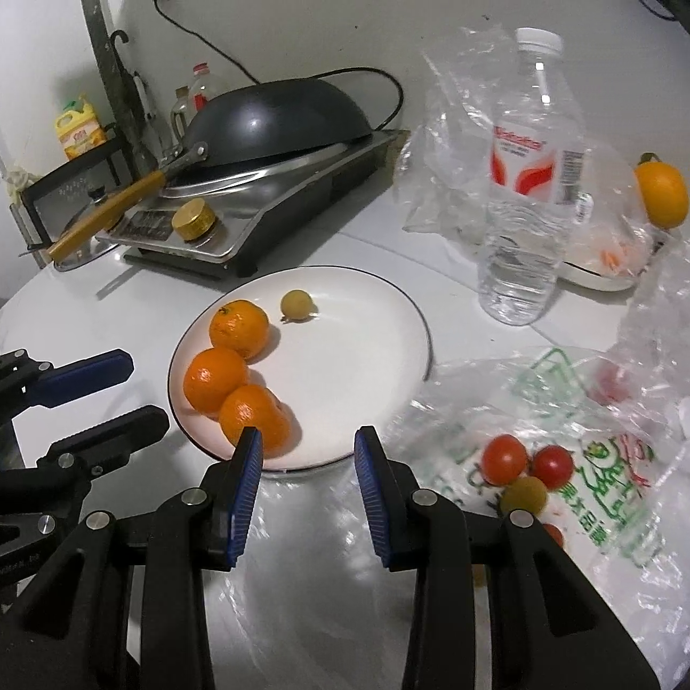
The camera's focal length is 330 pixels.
Does the small yellow fruit located at x=296, y=304 have a width smaller than 2in?
A. No
B. Yes
B
Toward the black wok in the image: is the small yellow fruit located at x=296, y=304 moved up or down?
A. down
B. up
B
In the image, should the white plate located at x=366, y=330 move up or down to reach the black wok?
A. down
B. up
B
